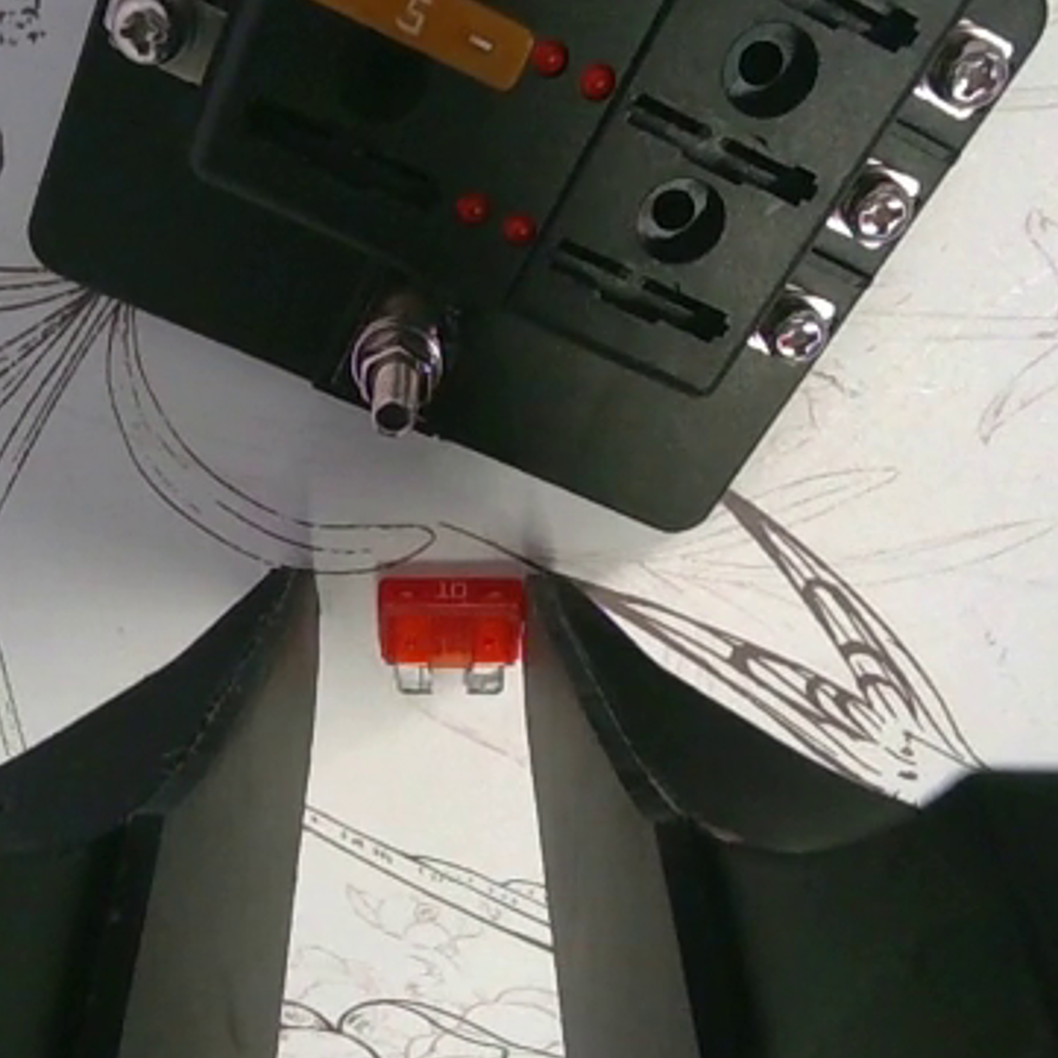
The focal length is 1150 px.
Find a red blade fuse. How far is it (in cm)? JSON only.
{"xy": [438, 625], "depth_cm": 15.1}
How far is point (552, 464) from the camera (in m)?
0.137
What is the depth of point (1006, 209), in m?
0.126
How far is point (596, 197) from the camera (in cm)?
10.6
